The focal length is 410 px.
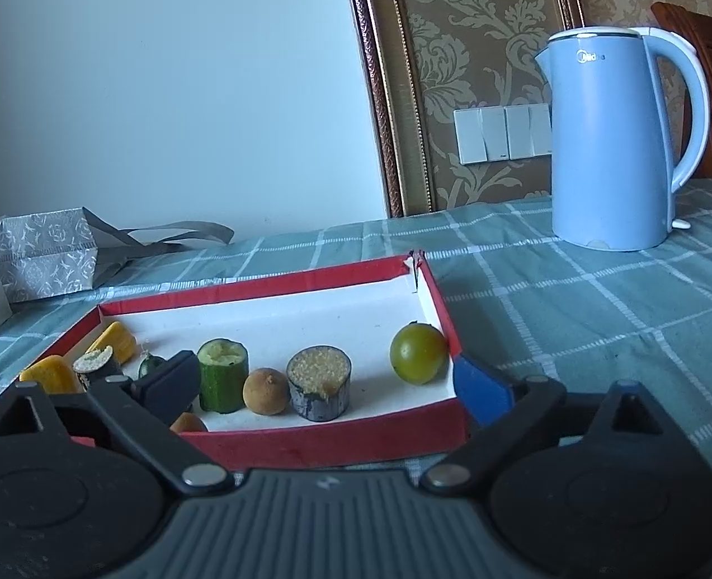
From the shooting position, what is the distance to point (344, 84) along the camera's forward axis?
0.665m

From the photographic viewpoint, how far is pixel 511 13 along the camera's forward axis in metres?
0.551

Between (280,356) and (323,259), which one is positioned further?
(323,259)

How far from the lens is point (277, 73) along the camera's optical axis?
0.661 meters

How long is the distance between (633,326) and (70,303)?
627mm

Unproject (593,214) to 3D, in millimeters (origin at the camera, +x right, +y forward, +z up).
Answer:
(251, 383, 73)

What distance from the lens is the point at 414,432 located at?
7.23 inches

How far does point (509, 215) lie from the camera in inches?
20.39

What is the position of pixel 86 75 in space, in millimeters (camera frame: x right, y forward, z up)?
(-560, 653, 438)

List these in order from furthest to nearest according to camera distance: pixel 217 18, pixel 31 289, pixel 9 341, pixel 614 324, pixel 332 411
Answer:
pixel 217 18
pixel 31 289
pixel 9 341
pixel 614 324
pixel 332 411

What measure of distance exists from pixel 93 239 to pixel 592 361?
0.579m

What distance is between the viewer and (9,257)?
0.470m

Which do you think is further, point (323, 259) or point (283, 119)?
point (283, 119)

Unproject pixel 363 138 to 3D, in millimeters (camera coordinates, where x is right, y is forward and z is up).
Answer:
(15, 701, 265)

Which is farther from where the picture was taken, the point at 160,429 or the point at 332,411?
the point at 332,411

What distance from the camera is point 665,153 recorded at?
33.7cm

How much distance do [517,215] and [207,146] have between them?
555 millimetres

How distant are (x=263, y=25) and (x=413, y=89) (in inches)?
11.90

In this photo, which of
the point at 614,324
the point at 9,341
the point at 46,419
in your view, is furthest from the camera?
the point at 9,341

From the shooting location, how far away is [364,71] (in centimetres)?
58.3

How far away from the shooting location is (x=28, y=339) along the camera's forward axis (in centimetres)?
38.1

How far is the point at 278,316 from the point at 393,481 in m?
0.303

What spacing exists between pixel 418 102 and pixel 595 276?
0.410 meters
